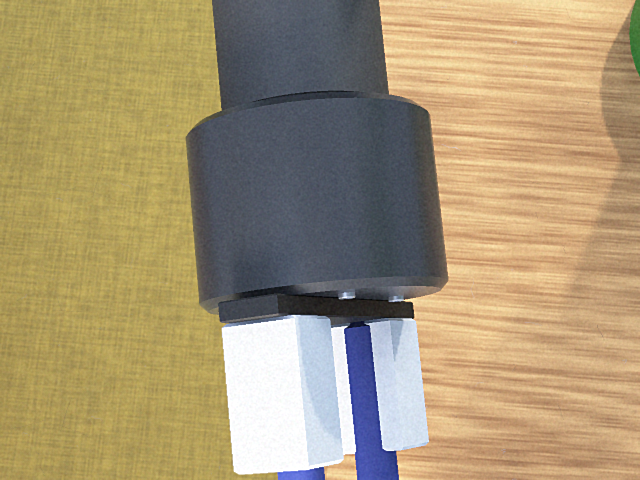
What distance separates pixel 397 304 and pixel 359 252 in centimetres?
6.3

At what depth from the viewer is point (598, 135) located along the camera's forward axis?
0.673 metres

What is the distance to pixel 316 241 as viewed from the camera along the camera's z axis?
326mm

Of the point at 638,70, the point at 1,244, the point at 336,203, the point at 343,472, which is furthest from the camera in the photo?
the point at 1,244

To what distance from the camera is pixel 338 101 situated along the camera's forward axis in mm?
332

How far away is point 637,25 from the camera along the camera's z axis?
2.199 feet

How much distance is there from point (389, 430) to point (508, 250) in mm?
299

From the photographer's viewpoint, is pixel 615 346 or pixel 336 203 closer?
pixel 336 203

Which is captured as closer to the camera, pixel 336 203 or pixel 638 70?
pixel 336 203

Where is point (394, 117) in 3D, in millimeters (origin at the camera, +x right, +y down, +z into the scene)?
(21, -35, 340)

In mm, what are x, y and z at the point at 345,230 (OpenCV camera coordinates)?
(7, -3, 327)

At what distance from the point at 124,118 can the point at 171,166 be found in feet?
0.294

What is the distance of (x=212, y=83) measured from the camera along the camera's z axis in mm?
1511

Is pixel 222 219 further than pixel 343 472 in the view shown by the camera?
No

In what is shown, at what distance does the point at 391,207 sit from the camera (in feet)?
1.094

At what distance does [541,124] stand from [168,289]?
0.829 meters

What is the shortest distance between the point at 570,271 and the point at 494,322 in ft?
0.170

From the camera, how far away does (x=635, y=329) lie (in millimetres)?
641

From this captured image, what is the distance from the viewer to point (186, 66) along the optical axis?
1.518m

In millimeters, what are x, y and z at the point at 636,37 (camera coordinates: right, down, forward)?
(181, -116, 672)

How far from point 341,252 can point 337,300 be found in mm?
27

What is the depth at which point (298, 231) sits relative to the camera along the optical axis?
1.072ft

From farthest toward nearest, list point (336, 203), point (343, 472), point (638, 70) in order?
point (638, 70)
point (343, 472)
point (336, 203)
